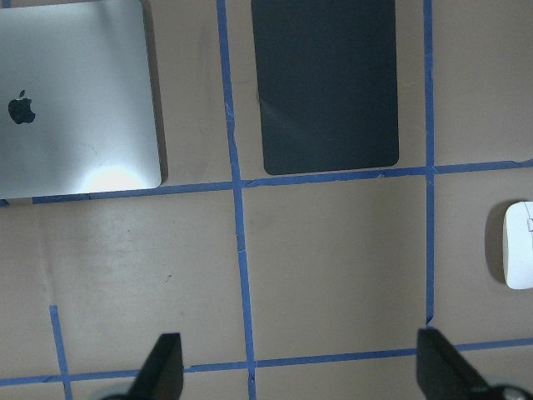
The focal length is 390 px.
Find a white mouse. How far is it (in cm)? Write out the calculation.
Pixel: (517, 221)
Edge pixels: (518, 202), (518, 288)
Size in pixels = 288 - 202 = 86 px
Actual size ≈ 10.9 cm
Distance from the camera = focal length · actual size / size in pixels = 390 · 10.9 / 86 = 49.4 cm
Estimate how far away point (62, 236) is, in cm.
47.3
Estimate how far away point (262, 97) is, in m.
0.45
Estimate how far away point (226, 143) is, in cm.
45.9
